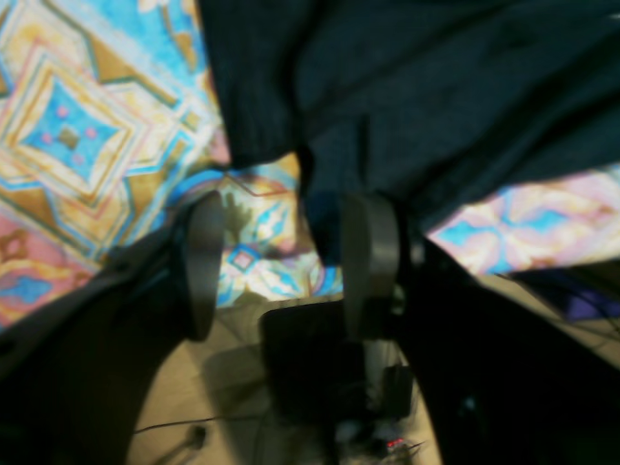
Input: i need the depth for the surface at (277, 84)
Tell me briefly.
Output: Maybe 14.1cm.
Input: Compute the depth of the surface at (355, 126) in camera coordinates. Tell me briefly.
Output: I'd estimate 14.5cm.
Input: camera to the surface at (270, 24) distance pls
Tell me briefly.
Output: It's about 13.6cm away.
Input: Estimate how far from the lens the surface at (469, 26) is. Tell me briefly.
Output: Estimated at 13.8cm.
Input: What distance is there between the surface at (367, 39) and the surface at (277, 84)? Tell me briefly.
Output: The distance is about 3.8cm.
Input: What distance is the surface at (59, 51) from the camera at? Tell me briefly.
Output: Roughly 13.1cm.
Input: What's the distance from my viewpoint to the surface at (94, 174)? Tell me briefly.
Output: Maybe 14.6cm.
